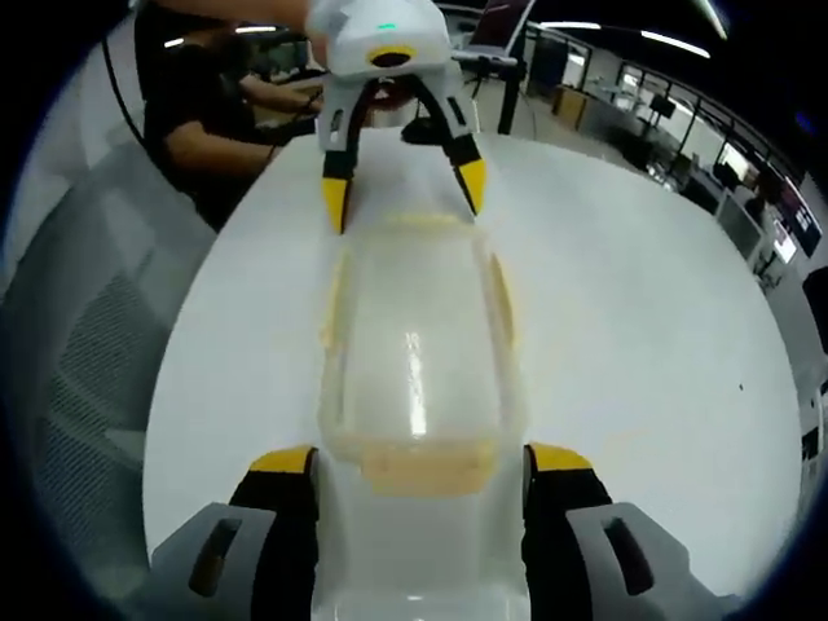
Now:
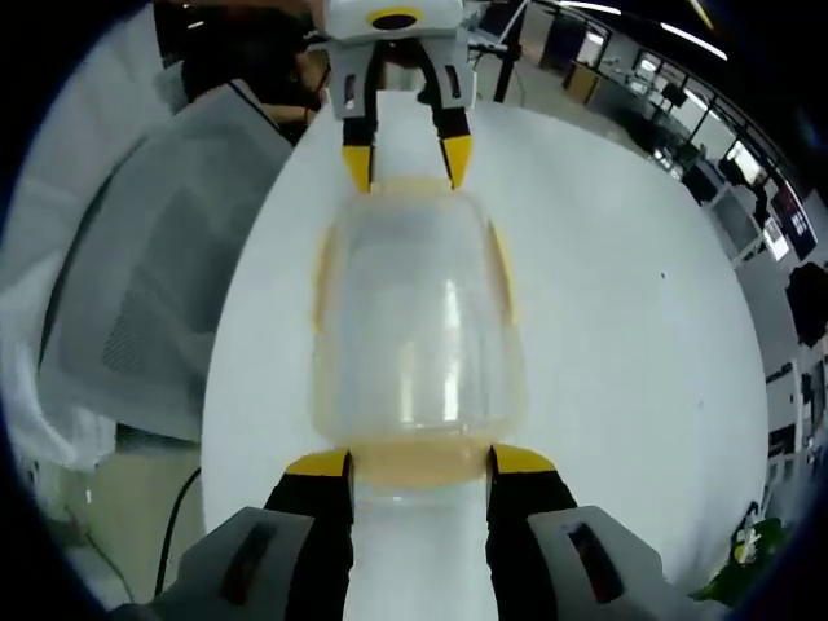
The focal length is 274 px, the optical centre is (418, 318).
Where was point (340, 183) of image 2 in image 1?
[262, 329]
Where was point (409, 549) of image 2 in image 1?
out of view
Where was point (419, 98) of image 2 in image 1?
[405, 137]
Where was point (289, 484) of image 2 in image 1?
on the gripper
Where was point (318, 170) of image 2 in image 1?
[234, 293]
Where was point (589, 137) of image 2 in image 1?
[623, 176]
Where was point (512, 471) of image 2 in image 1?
on the gripper
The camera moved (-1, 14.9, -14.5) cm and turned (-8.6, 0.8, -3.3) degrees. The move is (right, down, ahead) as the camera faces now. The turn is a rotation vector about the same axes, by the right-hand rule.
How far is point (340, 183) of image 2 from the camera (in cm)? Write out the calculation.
In image 1: (262, 329)
Lens distortion: too large to triangulate
Depth ≈ 30.7 cm
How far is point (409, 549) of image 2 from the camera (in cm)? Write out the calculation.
In image 1: out of view, so can't triangulate
Depth ≈ 15.7 cm
